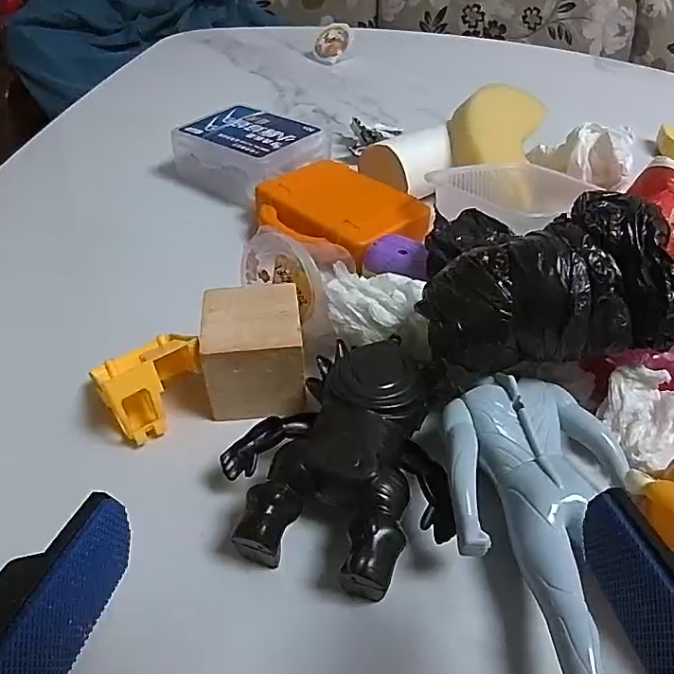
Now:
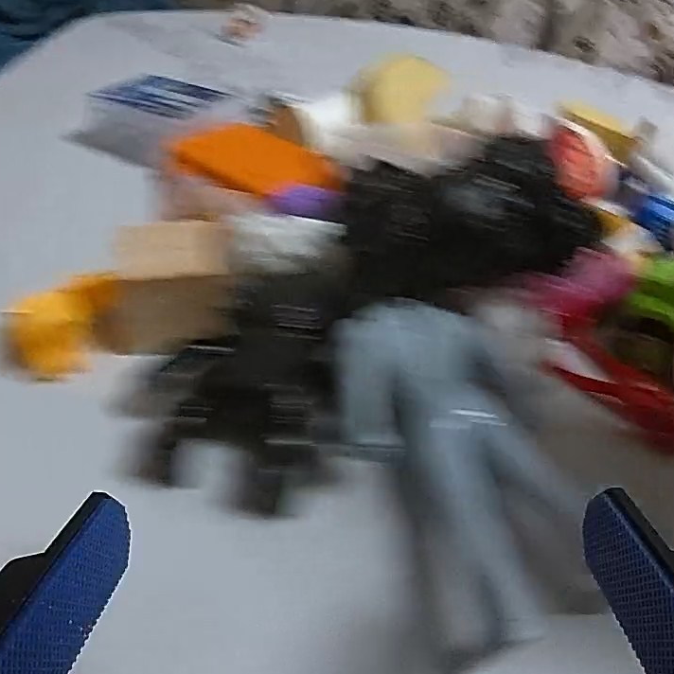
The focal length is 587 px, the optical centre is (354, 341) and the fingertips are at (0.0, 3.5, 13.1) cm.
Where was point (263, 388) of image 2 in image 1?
[357, 472]
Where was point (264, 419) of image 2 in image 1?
[357, 503]
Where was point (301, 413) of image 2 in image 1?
[393, 497]
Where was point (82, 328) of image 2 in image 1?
[169, 389]
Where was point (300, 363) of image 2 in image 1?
[393, 446]
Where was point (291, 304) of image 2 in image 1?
[383, 381]
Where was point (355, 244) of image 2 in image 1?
[446, 318]
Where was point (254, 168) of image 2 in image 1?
[342, 214]
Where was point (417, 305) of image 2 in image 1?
[509, 382]
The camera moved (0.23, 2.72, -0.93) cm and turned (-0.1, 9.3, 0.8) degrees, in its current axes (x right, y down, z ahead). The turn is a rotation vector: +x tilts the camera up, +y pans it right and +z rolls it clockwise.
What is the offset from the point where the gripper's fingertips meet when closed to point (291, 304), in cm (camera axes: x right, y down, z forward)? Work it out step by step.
Same point in image 1: (383, 381)
Lens distortion: small
With the camera's turn undone = (383, 381) rotated by (0.1, -9.3, -0.8) degrees = (288, 380)
Disparity in y = 380 - 304 = 76 px
Pixels from centre = 380 - 341 = 39 px
Depth = (focal length · move down - pixels from centre · move ahead) / disparity = (587 · 2.72 - 39 · (-0.93)) / 76 = (1596.64 - (-36.27)) / 76 = 1632.91 / 76 = 21.5 cm
Right of the camera = (x - centre x) · depth / focal length = (291 - 354) · 21.5 / 587 = -2.3 cm
Down from the camera = (y - centre y) · depth / focal length = (304 - 341) · 21.5 / 587 = -1.4 cm
Offset = (right, down, depth) - fingertips = (-2.3, -1.4, 21.5) - (0.0, 3.5, 13.1) = (-2.3, -4.9, 8.4) cm
Would closing now pinch that exact spot? no
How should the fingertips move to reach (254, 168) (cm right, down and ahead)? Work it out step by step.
Same point in image 1: (342, 214)
Lens distortion: too large to triangulate
Estimated depth ≈ 29.8 cm
Right of the camera ≈ -5.3 cm
Down from the camera ≈ -9.1 cm
Offset = (right, down, depth) - fingertips = (-5.3, -9.1, 29.8) - (0.0, 3.5, 13.1) = (-5.3, -12.6, 16.7) cm
Would closing now pinch that exact spot? no
